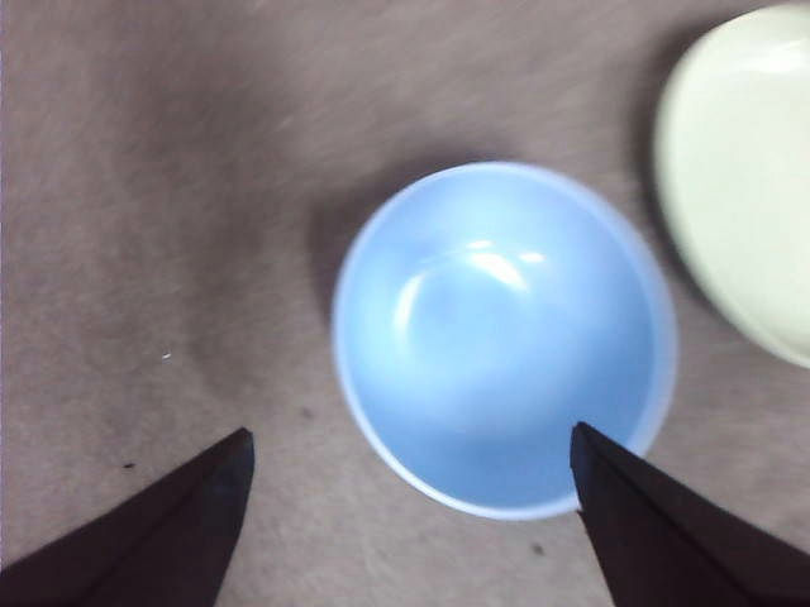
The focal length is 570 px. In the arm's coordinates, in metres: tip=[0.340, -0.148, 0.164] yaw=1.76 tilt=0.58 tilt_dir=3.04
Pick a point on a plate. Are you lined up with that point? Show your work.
Plate: at (747, 178)
Spot straight below the gripper: (373, 431)
Gap right in the image ≈ 0.207 m
Gap up in the image ≈ 0.131 m
Image right, in the arm's axes = (cos(yaw), sin(yaw)) = (cos(1.76), sin(1.76)) = (-0.188, 0.982)
Image up, in the arm's axes = (-sin(yaw), cos(yaw)) = (-0.982, -0.188)
Move = gap right · image right + gap up · image up = 0.207 · (-0.188, 0.982) + 0.131 · (-0.982, -0.188) = (-0.168, 0.179) m
New position = tip + move = (0.340, -0.148) + (-0.168, 0.179) = (0.172, 0.031) m
Length of the move = √((-0.168)² + 0.179²) = 0.245 m
Lined up (within 0.02 m)? 0.245 ≥ 0.02, so no
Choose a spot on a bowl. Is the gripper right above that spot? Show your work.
Bowl: at (505, 335)
Spot straight below the gripper: (373, 431)
Gap right in the image ≈ 0.067 m
Gap up in the image ≈ 0.042 m
Image right, in the arm's axes = (cos(yaw), sin(yaw)) = (cos(1.76), sin(1.76)) = (-0.188, 0.982)
Image up, in the arm's axes = (-sin(yaw), cos(yaw)) = (-0.982, -0.188)
Move = gap right · image right + gap up · image up = 0.067 · (-0.188, 0.982) + 0.042 · (-0.982, -0.188) = (-0.054, 0.058) m
New position = tip + move = (0.340, -0.148) + (-0.054, 0.058) = (0.286, -0.090) m
Length of the move = √((-0.054)² + 0.058²) = 0.079 m
Lined up (within 0.02 m)? 0.079 ≥ 0.02, so no
